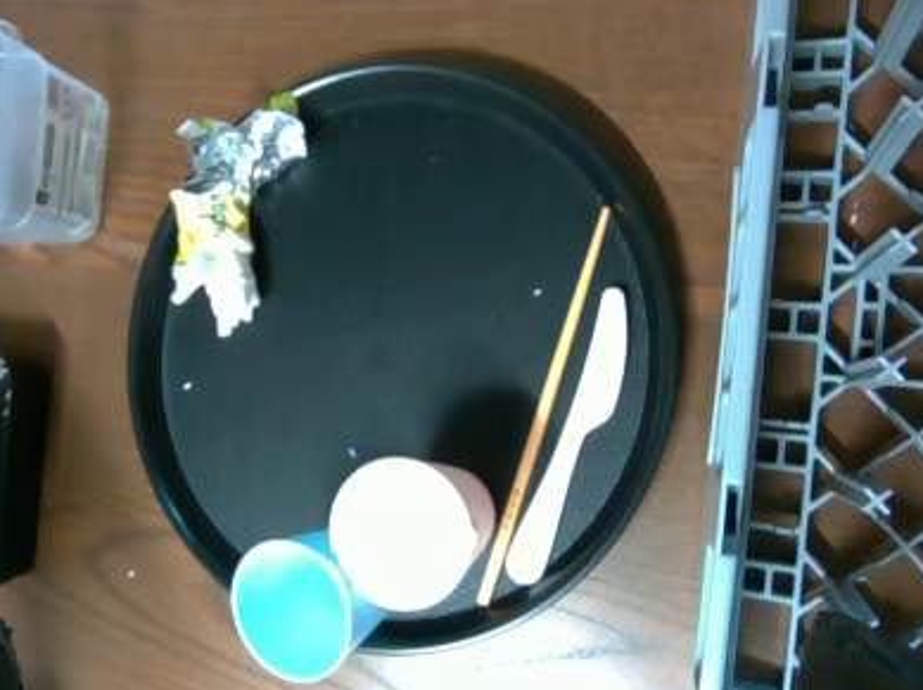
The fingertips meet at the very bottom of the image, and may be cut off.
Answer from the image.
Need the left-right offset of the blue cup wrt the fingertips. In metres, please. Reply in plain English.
That's 0.058 m to the left.

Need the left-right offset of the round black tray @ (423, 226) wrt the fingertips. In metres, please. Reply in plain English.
That's 0.007 m to the right.

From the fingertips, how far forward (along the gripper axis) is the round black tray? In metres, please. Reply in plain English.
Looks like 0.406 m.

